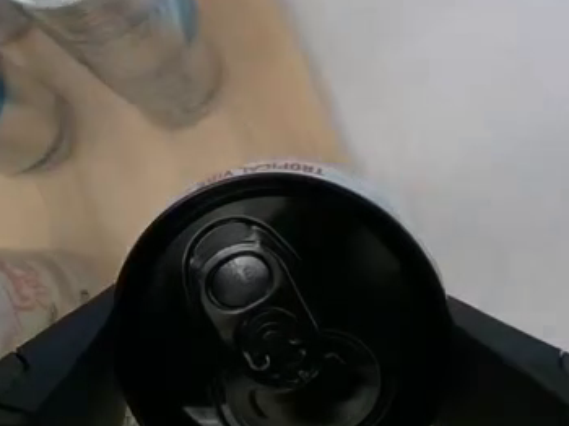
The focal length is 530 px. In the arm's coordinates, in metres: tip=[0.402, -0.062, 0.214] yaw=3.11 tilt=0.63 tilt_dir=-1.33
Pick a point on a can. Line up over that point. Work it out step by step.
Can: pixel (275, 335)
Spot straight below the gripper: (271, 311)
Gap right in the picture ≈ 0.002 m
Gap up in the picture ≈ -0.006 m
Picture right, in the arm's axes = (cos(yaw), sin(yaw)) = (cos(3.11), sin(3.11)) = (-1.000, 0.032)
Picture up, in the arm's axes = (-sin(yaw), cos(yaw)) = (-0.032, -1.000)
Move = gap right × picture right + gap up × picture up = 0.002 × (-1.000, 0.032) + (-0.006) × (-0.032, -1.000) = (-0.002, 0.006) m
Target = tip + move = (0.402, -0.062) + (-0.002, 0.006) = (0.400, -0.056) m
Distance to move = √((-0.002)² + 0.006²) = 0.006 m
Lined up already (within 0.02 m)? 0.006 < 0.02, so yes
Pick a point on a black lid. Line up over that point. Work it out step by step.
Black lid: pixel (129, 348)
Spot straight below the gripper: (271, 311)
Gap right in the picture ≈ -0.024 m
Gap up in the picture ≈ -0.008 m
Picture right, in the arm's axes = (cos(yaw), sin(yaw)) = (cos(3.11), sin(3.11)) = (-1.000, 0.032)
Picture up, in the arm's axes = (-sin(yaw), cos(yaw)) = (-0.032, -1.000)
Move = gap right × picture right + gap up × picture up = -0.024 × (-1.000, 0.032) + (-0.008) × (-0.032, -1.000) = (0.024, 0.007) m
Target = tip + move = (0.402, -0.062) + (0.024, 0.007) = (0.426, -0.055) m
Distance to move = √(0.024² + 0.007²) = 0.025 m
Lined up already (within 0.02 m)? 0.025 ≥ 0.02, so no
